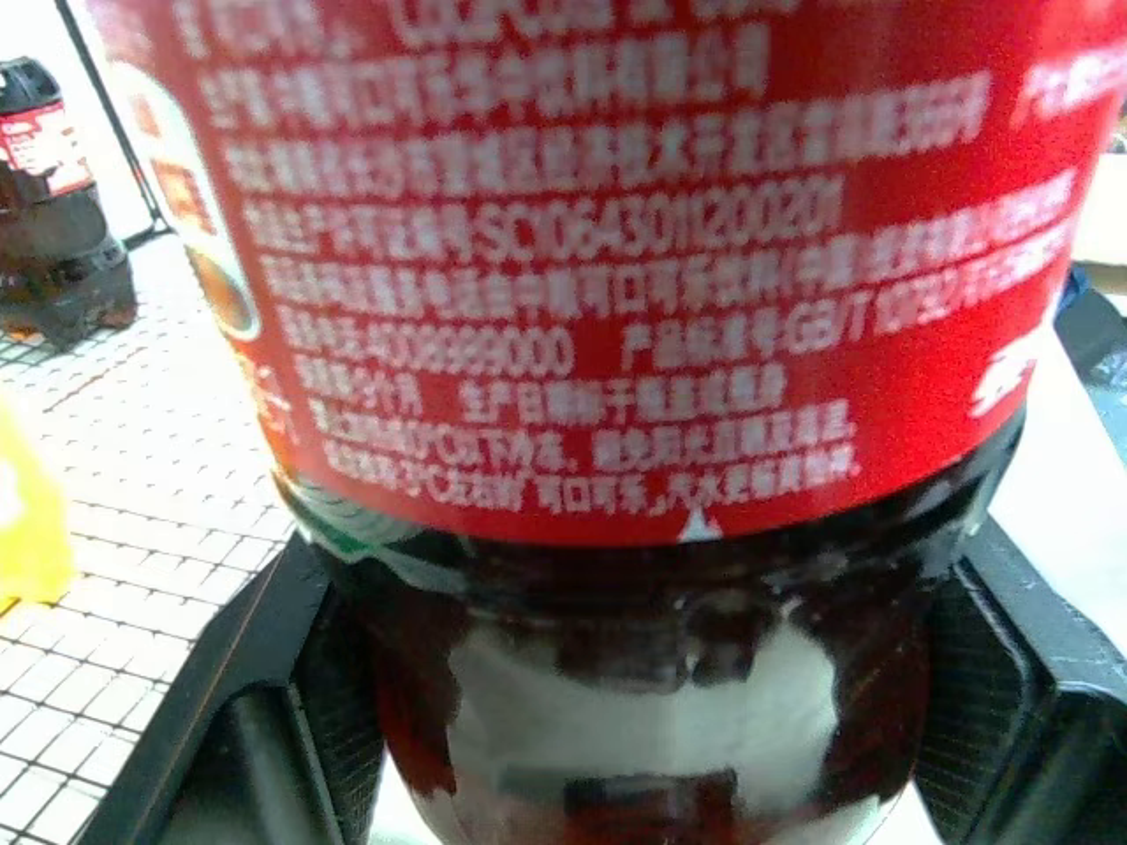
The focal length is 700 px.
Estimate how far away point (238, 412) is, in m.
0.27
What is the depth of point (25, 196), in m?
0.27
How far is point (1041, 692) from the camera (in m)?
0.06
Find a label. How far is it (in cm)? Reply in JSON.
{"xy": [592, 271], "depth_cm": 4.1}
